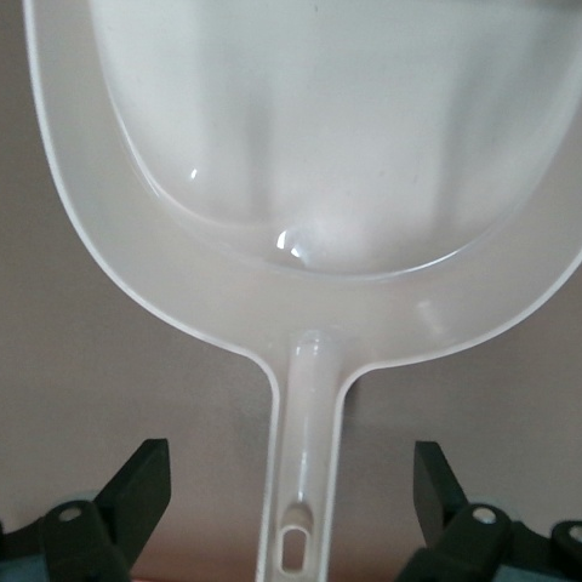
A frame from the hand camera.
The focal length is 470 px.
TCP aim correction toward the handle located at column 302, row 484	0.2 centimetres right and 2.4 centimetres down
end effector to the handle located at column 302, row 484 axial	3.9 centimetres
